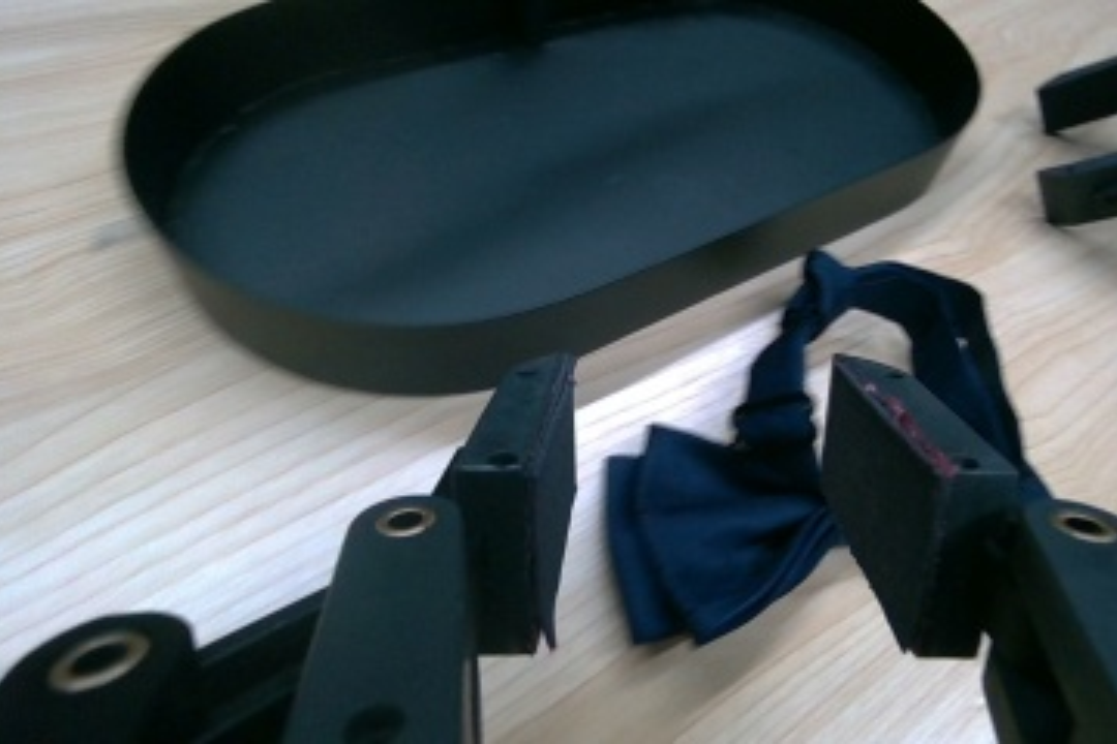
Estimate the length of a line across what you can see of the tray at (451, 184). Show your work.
Actual size ≈ 24.1 cm
Edge pixels: (138, 196), (913, 196)
Size in the image = 913 − 138 = 775 px
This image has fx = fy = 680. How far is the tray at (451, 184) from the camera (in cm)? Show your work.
Depth = focal length × actual size / size in the image = 680 × 24.1 / 775 = 21.1 cm
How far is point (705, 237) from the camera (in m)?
0.223
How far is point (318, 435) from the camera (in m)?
0.165
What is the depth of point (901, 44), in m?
0.296
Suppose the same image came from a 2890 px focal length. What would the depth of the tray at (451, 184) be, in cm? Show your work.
Depth = focal length × actual size / size in the image = 2890 × 24.1 / 775 = 89.9 cm
